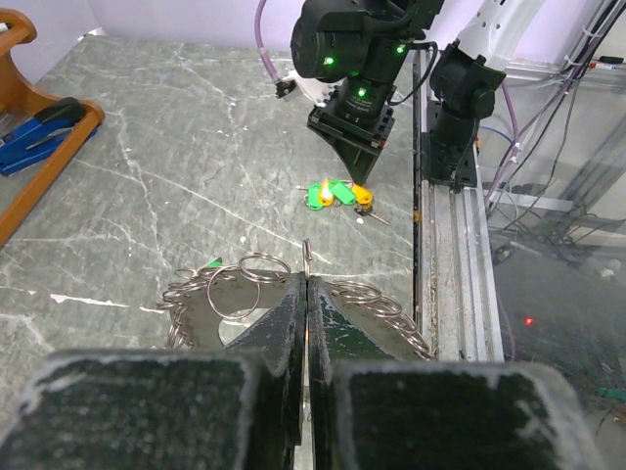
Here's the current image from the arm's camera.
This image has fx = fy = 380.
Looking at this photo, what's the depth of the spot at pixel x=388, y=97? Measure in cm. 47.0 cm or so.
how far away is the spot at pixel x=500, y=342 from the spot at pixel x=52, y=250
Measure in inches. That's roughly 22.2 in.
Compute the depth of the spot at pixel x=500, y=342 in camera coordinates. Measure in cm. Its depth is about 42.8 cm.
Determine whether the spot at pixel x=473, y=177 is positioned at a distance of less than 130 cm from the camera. yes
